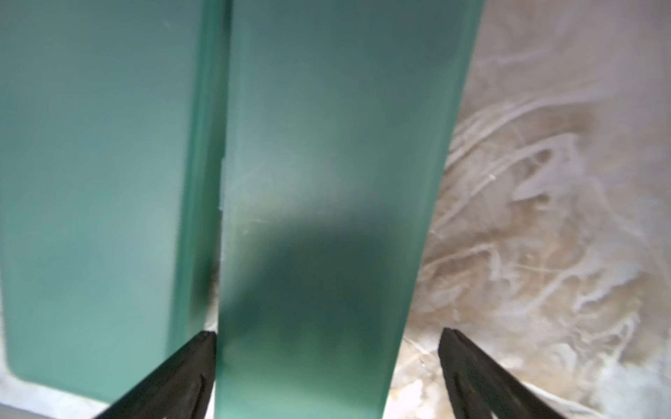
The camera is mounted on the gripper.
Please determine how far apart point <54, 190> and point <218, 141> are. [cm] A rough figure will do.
6
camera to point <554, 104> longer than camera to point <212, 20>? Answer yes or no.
yes
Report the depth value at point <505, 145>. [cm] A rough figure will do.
9
